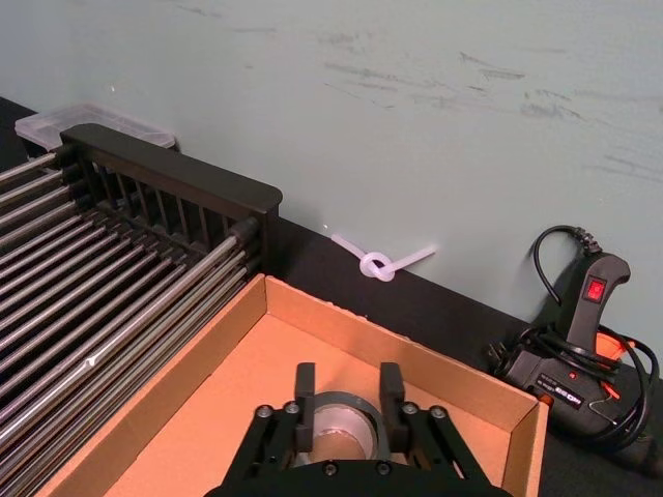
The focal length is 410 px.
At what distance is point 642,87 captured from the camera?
21.1 cm

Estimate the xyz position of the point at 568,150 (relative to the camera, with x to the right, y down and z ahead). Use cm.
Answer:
(14.2, -6.3, 24.6)

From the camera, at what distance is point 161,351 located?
0.781 ft

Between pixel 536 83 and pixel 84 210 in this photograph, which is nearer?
pixel 536 83

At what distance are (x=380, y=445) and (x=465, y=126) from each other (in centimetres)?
20.6

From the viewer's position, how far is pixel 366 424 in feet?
0.777

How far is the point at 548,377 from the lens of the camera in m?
0.247

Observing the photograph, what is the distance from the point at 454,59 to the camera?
252 mm

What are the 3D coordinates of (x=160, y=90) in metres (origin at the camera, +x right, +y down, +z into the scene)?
(-0.179, -0.170, 0.418)

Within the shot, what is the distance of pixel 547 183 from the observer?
0.262 metres

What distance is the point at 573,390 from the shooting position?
24.4cm

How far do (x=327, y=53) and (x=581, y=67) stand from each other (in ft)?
0.542

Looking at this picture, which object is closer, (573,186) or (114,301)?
(573,186)

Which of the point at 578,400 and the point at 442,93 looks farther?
the point at 442,93

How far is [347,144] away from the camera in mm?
330

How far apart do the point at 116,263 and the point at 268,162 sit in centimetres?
16.1

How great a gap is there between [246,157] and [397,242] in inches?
6.76

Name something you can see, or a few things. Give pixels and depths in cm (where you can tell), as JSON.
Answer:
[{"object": "red switch", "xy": [596, 290], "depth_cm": 24.7}, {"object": "white knotted tie", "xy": [378, 264]}, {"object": "silver tape", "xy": [334, 419], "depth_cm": 24.6}]
